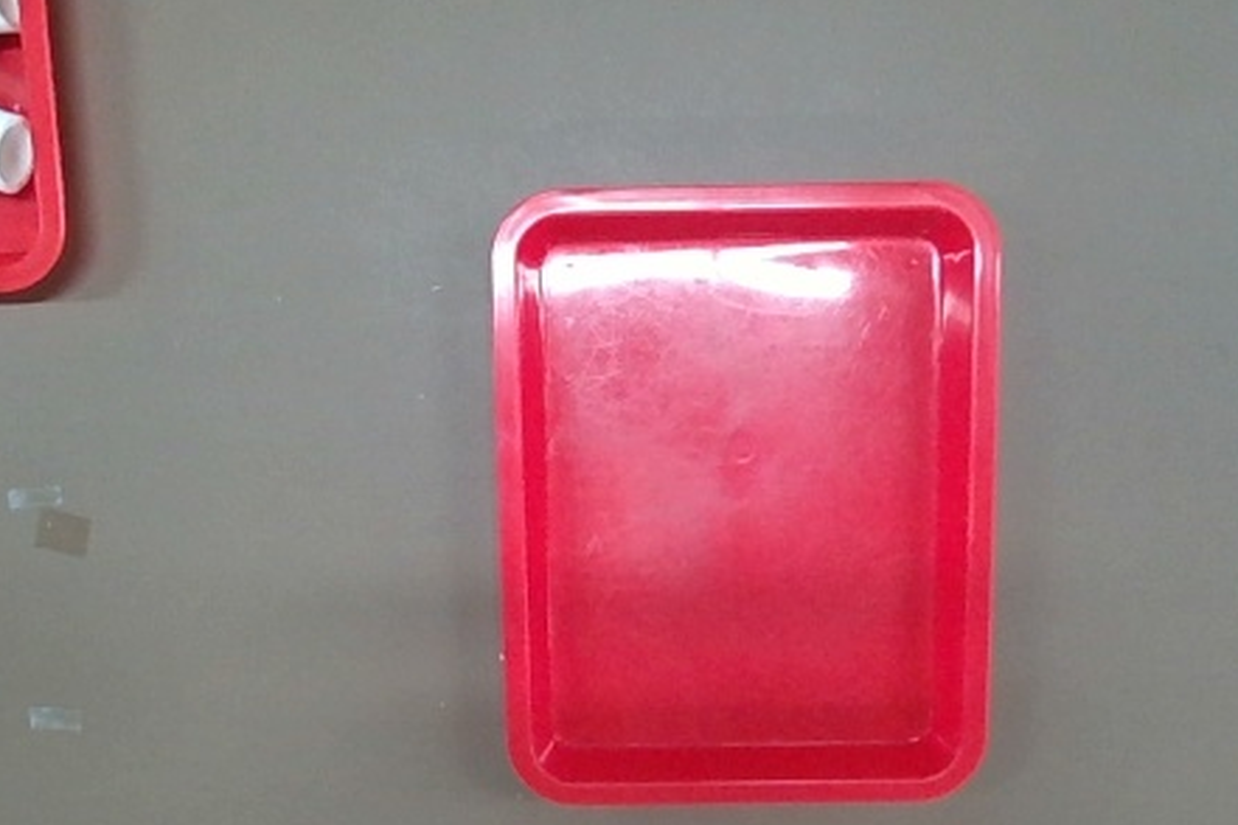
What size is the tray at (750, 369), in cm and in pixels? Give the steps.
Actual size ≈ 32.9 cm
Edge pixels: (746, 189), (746, 801)
Size in pixels = 801 − 189 = 612 px
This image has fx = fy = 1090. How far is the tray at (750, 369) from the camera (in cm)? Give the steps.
Distance from the camera = focal length × actual size ÷ size in pixels = 1090 × 32.9 ÷ 612 = 58.6 cm
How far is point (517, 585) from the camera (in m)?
0.59
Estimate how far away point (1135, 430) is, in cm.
59.7
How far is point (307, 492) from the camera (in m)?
0.61
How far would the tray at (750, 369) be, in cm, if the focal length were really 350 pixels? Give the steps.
Distance from the camera = focal length × actual size ÷ size in pixels = 350 × 32.9 ÷ 612 = 18.8 cm
